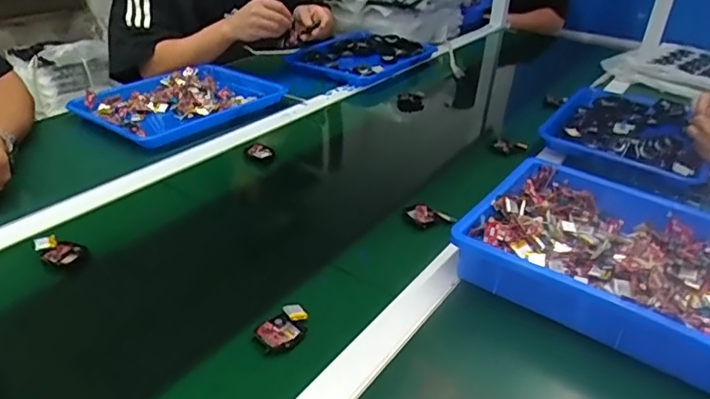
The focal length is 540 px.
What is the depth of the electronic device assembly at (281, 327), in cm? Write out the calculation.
Opposite edges: (264, 346), (306, 312)
Real span ≈ 5.4 cm
Span in the image = √((306 − 264)² + (346 − 312)²) = 54 px
Distance from the camera = focal length × real span ÷ span in the image = 540 × 5.4 ÷ 54 = 54.0 cm
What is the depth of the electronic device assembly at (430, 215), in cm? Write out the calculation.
Opposite edges: (412, 204), (454, 223)
Real span ≈ 6.0 cm
Span in the image = √((454 − 412)² + (223 − 204)²) = 46 px
Distance from the camera = focal length × real span ÷ span in the image = 540 × 6.0 ÷ 46 = 70.4 cm
